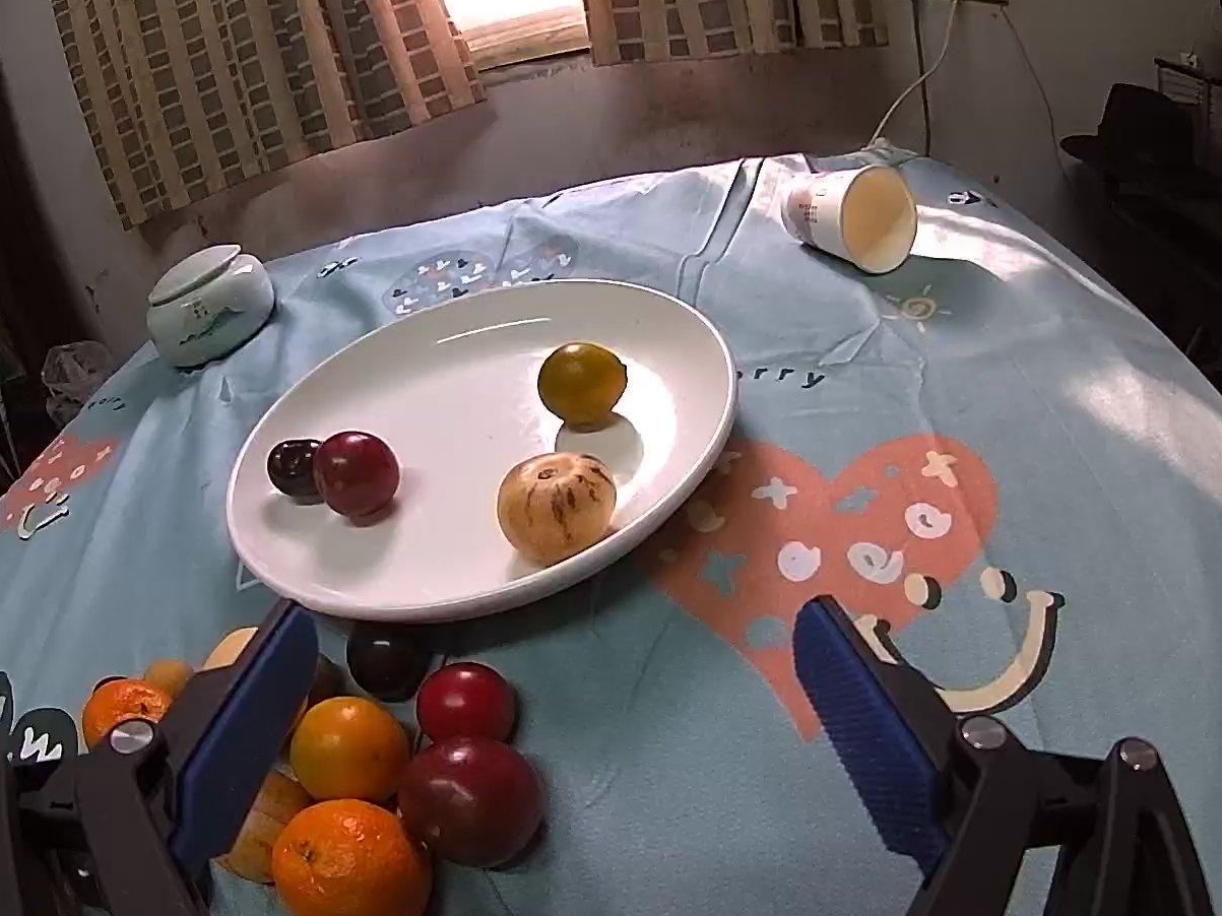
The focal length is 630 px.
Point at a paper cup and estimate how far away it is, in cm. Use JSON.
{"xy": [858, 216], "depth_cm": 34.9}
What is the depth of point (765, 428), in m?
0.278
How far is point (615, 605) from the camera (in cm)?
22.3
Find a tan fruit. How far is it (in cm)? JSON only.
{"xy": [559, 500], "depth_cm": 21.8}
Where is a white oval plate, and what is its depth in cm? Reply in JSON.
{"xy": [441, 381], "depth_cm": 37.6}
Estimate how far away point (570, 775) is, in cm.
17.4
